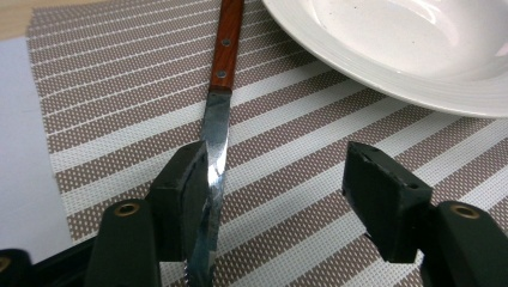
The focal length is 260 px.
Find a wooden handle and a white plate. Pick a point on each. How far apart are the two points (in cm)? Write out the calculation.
Wooden handle: pixel (224, 52), depth ≈ 15.9 cm
White plate: pixel (422, 48), depth ≈ 17.9 cm
Offset across the image ≈ 13.5 cm
Depth offset = 17.9 - 15.9 = 2.0 cm
Total distance = √(offset across the image² + depth offset²) = √(13.5² + 2.0²) = 13.6 cm
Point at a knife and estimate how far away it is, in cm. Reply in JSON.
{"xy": [200, 267], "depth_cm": 10.0}
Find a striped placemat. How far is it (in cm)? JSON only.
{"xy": [120, 50], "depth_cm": 16.1}
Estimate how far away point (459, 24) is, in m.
0.193
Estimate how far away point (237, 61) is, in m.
0.166
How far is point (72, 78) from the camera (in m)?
0.147
